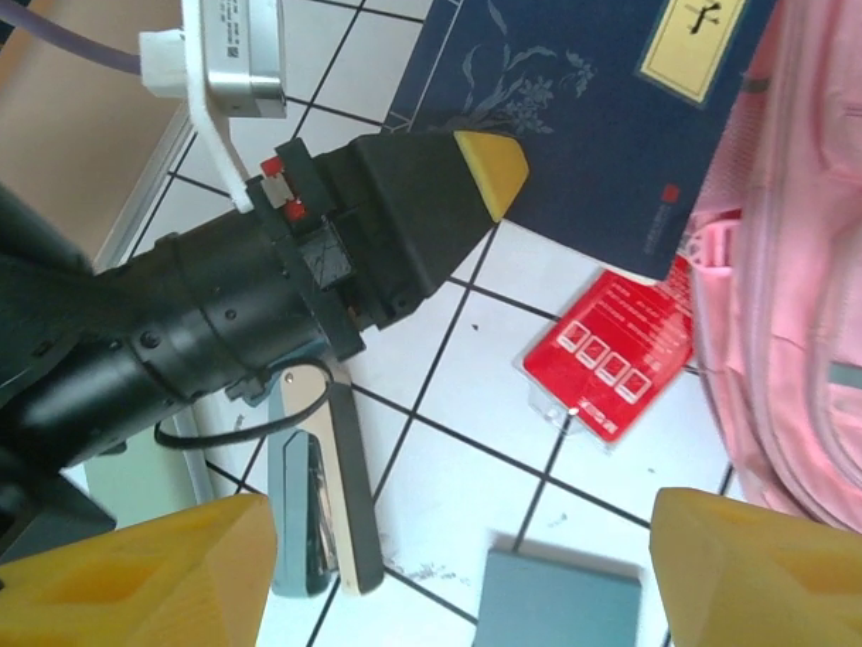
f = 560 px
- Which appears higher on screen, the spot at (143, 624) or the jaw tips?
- the jaw tips
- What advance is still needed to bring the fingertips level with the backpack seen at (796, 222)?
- 21.3 centimetres
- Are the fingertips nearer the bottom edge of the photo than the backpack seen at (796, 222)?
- yes
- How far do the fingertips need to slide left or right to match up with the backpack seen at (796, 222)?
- right by 17.9 centimetres
